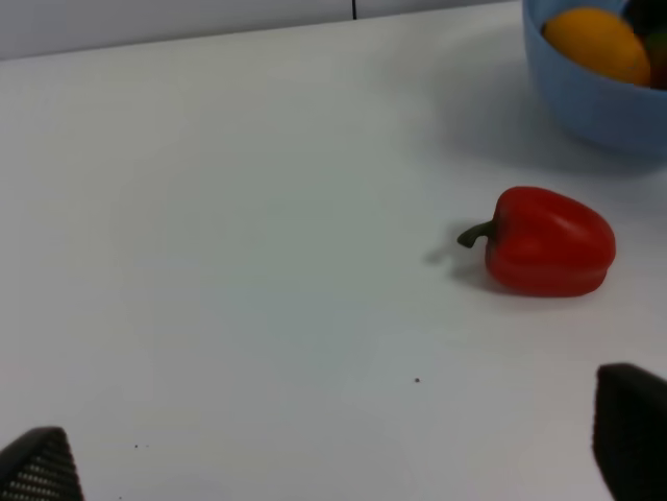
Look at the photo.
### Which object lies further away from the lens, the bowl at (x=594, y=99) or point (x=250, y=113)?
point (x=250, y=113)

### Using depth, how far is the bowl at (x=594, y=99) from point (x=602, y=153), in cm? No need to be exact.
10

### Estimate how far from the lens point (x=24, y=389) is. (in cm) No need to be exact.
43

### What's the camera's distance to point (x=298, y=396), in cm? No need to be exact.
41

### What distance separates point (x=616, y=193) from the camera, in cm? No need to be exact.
52

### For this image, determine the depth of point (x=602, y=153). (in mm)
546

